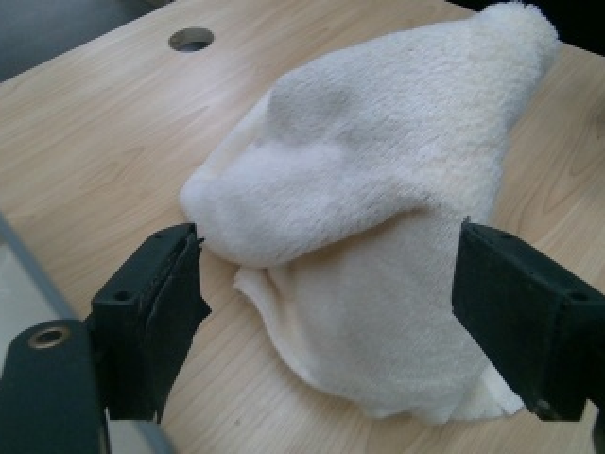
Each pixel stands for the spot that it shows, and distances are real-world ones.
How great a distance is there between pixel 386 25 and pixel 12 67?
1483 millimetres

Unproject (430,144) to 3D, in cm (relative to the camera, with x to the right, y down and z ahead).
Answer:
(5.1, -3.3, 16.8)

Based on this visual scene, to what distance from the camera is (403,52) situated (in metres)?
0.182

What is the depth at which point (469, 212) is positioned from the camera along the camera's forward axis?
165mm

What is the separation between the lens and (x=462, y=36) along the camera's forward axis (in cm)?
17.5

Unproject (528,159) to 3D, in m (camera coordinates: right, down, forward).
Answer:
(0.179, -0.053, 0.334)

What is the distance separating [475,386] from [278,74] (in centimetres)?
31.4

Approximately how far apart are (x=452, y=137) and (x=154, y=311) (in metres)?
0.138

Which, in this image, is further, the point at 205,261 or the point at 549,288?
the point at 205,261

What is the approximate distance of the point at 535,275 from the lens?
0.075m

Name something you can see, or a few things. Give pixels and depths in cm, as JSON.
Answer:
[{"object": "towel", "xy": [375, 235], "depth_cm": 18.6}]

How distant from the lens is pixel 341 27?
0.447 metres

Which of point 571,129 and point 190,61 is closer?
point 571,129

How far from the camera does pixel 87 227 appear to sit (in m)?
0.289

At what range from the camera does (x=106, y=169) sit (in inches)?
12.71

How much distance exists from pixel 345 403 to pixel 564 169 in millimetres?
251

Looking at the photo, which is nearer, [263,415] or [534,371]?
[534,371]

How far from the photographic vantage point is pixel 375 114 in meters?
0.181
